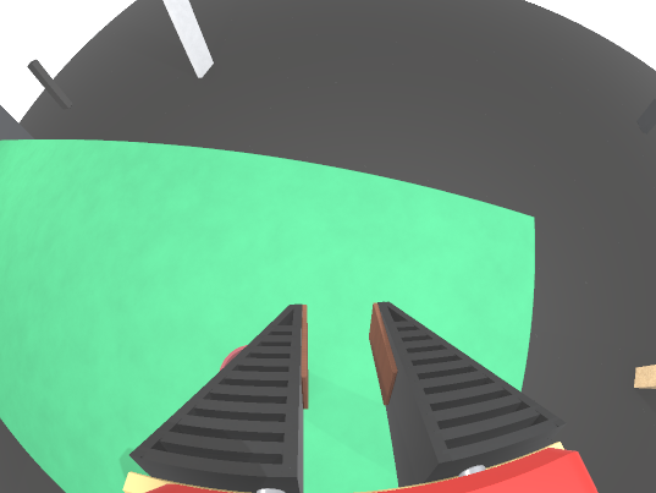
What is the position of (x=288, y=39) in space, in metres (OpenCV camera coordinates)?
(-0.298, -1.653, 2.059)

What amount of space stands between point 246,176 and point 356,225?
18.9 centimetres

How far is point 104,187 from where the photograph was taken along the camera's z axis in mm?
480

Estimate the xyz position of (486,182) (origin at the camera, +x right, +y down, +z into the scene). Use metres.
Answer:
(0.838, -0.334, 1.447)

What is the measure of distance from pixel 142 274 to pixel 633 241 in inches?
93.45

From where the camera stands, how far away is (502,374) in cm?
32.4

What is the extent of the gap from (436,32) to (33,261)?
288.1 cm

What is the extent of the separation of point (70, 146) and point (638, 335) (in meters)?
2.58

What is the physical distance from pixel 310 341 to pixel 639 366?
195.7 centimetres

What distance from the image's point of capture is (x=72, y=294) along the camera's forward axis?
1.311ft

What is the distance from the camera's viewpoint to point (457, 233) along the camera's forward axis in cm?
40.1

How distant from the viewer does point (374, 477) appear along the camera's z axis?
0.951 ft

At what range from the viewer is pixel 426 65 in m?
1.84

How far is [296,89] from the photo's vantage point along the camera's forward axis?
1.79 meters

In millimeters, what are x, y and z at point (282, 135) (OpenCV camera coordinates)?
(-251, -626, 1636)

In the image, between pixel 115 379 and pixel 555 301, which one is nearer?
pixel 115 379

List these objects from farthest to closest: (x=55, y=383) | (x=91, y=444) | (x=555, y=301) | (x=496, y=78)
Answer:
(x=496, y=78) → (x=555, y=301) → (x=55, y=383) → (x=91, y=444)

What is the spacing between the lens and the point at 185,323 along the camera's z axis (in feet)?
1.23

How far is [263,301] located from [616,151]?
266.5cm

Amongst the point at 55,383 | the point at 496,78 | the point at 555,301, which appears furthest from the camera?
the point at 496,78

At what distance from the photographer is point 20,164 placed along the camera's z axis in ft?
1.86

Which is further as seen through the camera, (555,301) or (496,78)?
(496,78)
